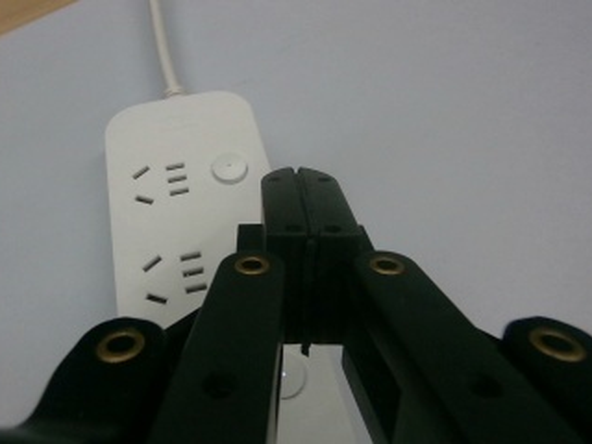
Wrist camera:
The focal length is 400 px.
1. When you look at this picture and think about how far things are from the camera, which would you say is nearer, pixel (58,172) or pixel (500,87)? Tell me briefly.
The nearer one is pixel (58,172).
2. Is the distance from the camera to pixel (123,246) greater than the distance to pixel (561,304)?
no
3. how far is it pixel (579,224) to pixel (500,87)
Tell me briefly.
Roughly 9.5 cm in a straight line.
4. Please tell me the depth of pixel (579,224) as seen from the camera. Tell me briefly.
Its depth is about 20.6 cm.
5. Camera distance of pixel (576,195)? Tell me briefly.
I'd say 21.5 cm.
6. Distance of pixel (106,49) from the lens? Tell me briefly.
24.1 cm, roughly.
